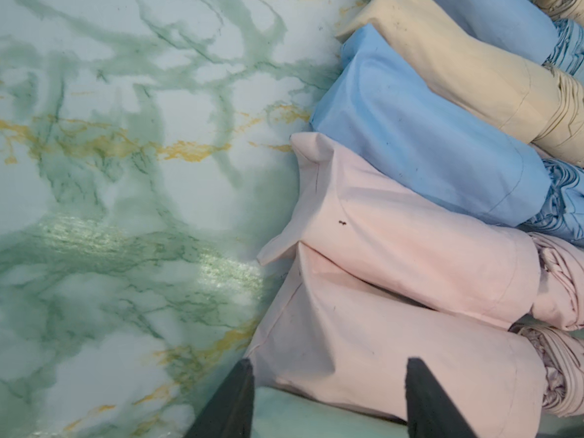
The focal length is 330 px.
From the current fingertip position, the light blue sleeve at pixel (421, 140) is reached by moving 6 centimeters right, 2 centimeters up and 13 centimeters forward.
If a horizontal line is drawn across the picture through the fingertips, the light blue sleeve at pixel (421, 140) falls above it.
